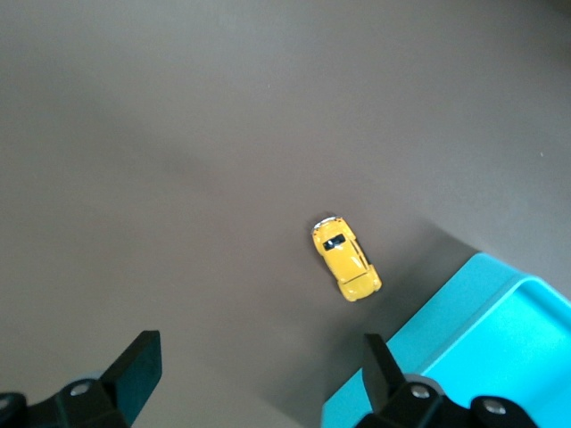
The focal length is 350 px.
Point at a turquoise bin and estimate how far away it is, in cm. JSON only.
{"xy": [491, 334], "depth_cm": 43.4}
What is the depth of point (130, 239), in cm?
43.5
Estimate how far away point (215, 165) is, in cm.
40.7
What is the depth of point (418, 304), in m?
0.435
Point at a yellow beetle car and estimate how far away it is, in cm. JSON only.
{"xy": [335, 241], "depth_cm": 39.1}
